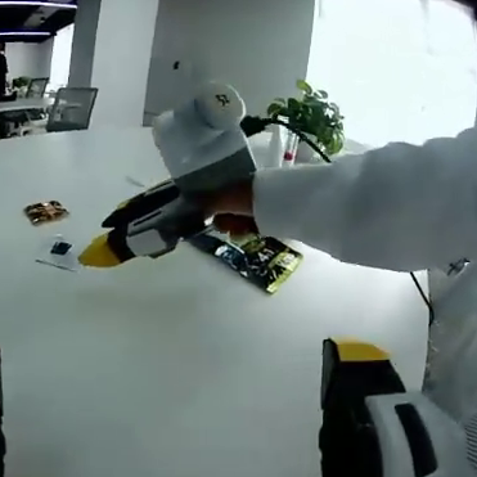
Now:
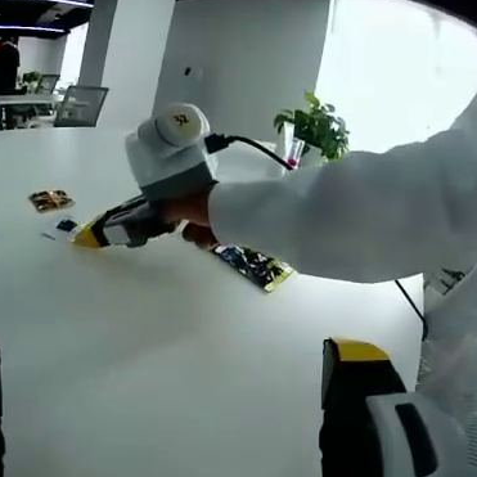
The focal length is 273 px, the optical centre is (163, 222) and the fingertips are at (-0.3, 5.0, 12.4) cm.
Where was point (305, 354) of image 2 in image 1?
[306, 354]
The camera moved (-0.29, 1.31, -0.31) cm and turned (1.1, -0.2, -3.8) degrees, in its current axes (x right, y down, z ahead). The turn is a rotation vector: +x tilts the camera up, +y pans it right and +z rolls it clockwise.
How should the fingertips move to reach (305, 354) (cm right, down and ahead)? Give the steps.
In image 1: (306, 354)
Lens distortion: too large to triangulate
Depth: about 22.2 cm
Right of the camera: about 14.2 cm
Down from the camera: about 13.2 cm
Offset = (right, down, depth) - fingertips = (14.2, 13.2, 22.2) - (-0.3, 5.0, 12.4) = (14.5, 8.2, 9.8) cm
Between the fingers? no
